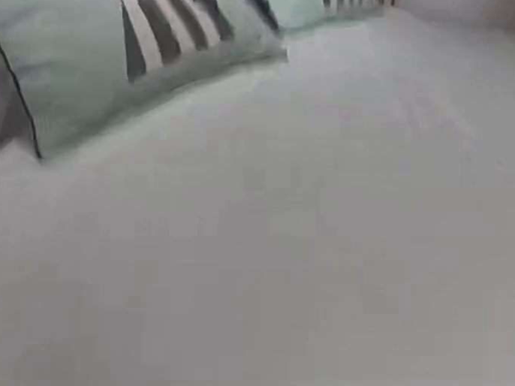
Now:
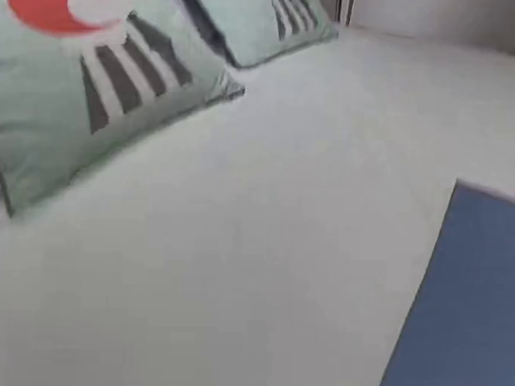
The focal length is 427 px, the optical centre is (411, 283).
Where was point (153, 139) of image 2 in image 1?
[191, 94]
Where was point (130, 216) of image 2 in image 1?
[162, 162]
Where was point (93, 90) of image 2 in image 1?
[133, 37]
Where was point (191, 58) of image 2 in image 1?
[234, 16]
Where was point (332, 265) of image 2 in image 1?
[374, 220]
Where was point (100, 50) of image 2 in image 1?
out of view
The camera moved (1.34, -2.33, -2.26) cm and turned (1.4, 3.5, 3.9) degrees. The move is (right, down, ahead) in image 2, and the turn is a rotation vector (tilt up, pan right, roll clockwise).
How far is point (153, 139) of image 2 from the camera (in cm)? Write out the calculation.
In image 1: (191, 94)
Lens distortion: too large to triangulate
Estimated depth ≈ 47.9 cm
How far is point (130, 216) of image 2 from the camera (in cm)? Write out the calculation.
In image 1: (162, 162)
Lens distortion: too large to triangulate
Estimated depth ≈ 36.0 cm
